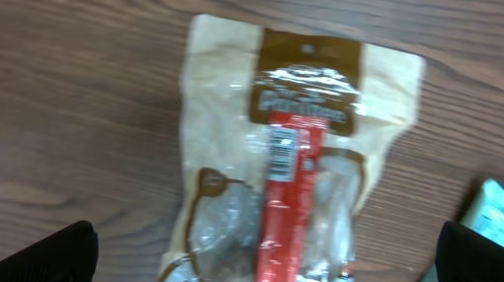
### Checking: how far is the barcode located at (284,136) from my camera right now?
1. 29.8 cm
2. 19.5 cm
2

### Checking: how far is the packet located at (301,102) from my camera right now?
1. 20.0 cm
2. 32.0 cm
1

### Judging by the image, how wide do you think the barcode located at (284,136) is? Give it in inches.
0.6 in

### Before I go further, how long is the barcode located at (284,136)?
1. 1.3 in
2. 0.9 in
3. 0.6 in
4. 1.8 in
1

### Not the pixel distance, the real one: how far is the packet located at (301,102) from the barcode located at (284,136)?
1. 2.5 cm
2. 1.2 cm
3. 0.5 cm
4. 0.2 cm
1

